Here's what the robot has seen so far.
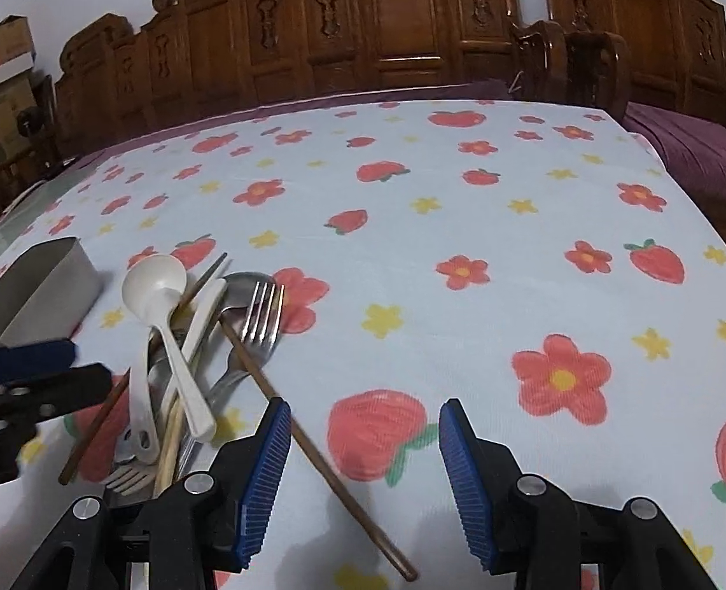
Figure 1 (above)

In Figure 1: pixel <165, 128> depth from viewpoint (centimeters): 136.8
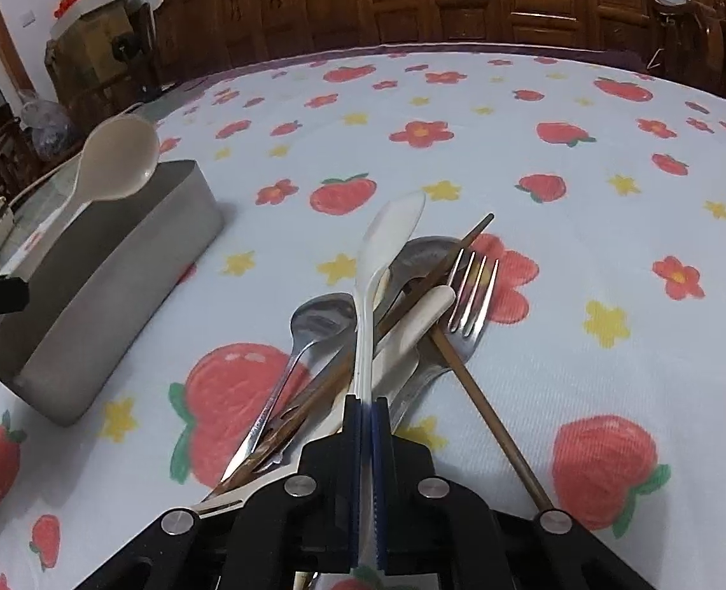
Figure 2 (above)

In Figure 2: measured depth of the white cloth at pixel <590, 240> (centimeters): 20.1
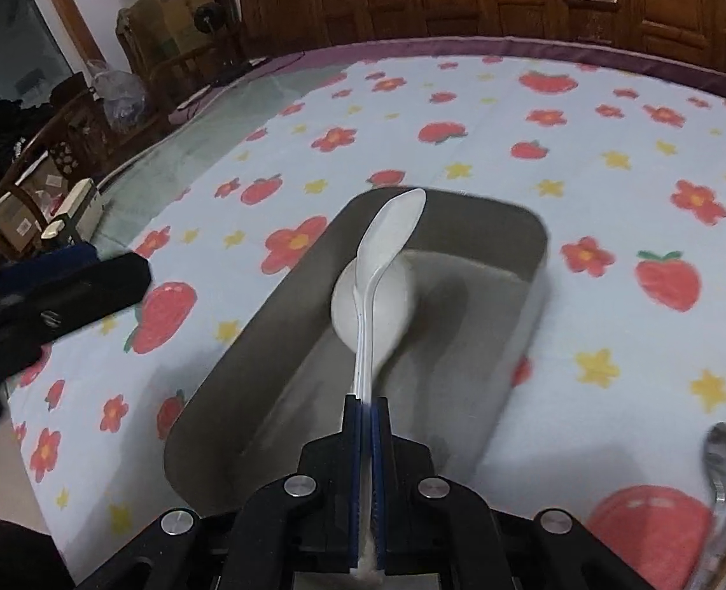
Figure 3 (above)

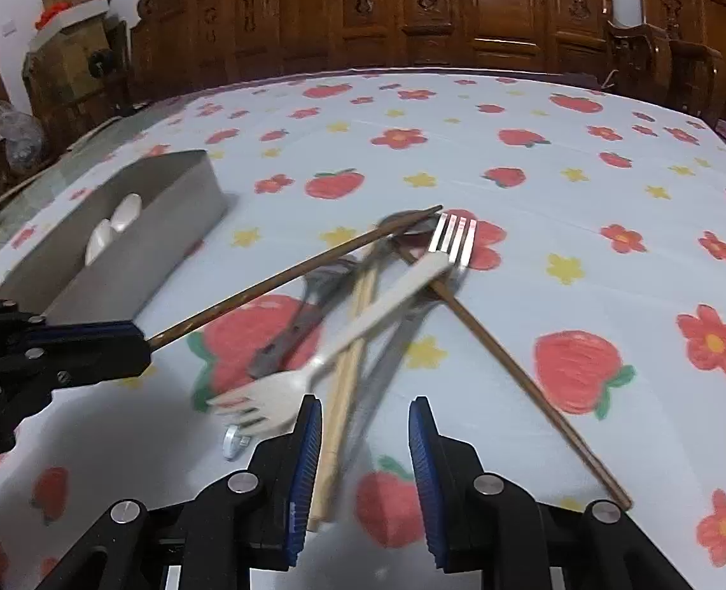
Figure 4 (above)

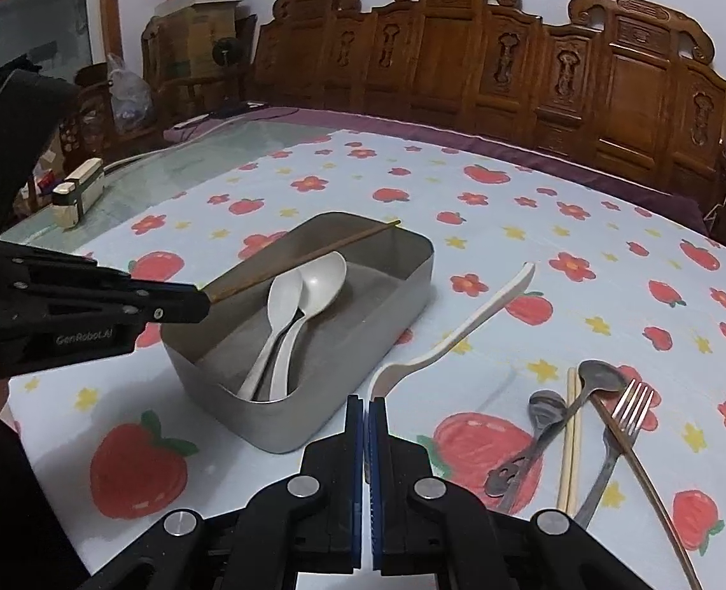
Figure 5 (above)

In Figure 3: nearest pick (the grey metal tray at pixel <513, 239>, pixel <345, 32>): grey metal tray at pixel <513, 239>
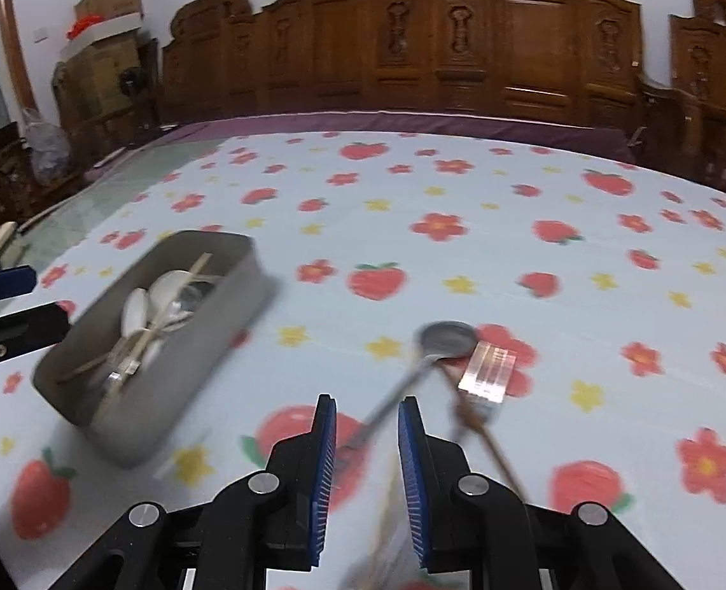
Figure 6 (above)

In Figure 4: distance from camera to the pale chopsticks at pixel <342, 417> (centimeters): 16.2
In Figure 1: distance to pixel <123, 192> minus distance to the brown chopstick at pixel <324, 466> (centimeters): 34.1
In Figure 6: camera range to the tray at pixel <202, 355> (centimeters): 26.8
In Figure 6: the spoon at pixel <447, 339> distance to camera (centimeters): 27.2
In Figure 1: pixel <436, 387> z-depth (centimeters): 19.0
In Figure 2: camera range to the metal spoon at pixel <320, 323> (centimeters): 19.9
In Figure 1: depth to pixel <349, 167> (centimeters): 40.2
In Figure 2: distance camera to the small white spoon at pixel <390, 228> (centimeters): 16.6
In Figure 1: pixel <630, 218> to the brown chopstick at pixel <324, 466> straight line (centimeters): 30.5
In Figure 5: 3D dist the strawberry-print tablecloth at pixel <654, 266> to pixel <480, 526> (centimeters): 49.9
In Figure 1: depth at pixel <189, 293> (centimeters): 25.6
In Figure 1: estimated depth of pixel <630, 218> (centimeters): 27.4
